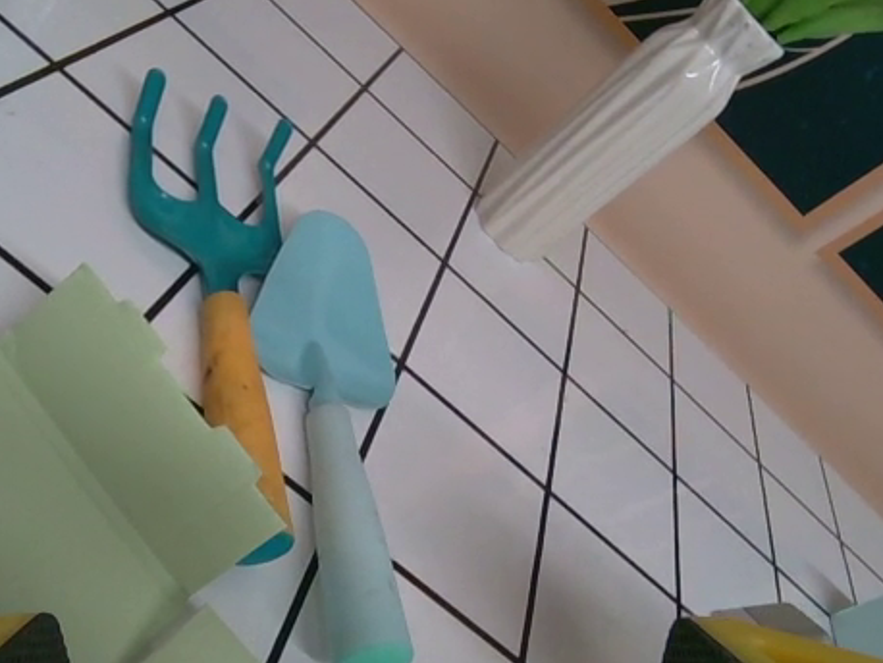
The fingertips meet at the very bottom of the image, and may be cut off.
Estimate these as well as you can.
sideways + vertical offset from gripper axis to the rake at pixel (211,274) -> left by 60mm; down by 26mm
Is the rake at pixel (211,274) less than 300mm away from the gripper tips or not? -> yes
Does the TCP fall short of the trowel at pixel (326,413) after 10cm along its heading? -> yes
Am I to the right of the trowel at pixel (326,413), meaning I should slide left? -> yes
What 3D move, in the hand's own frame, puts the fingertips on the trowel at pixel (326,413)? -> left by 14mm; down by 73mm; forward by 190mm
